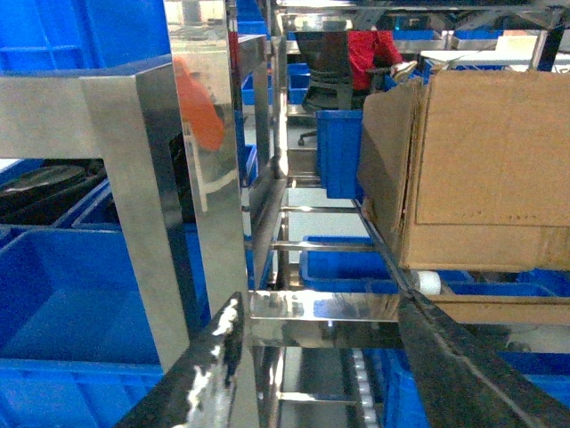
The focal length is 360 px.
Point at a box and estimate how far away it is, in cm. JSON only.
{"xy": [464, 168], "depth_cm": 34.3}
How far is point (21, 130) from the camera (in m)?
0.251
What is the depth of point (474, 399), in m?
0.069
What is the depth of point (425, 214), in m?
0.359
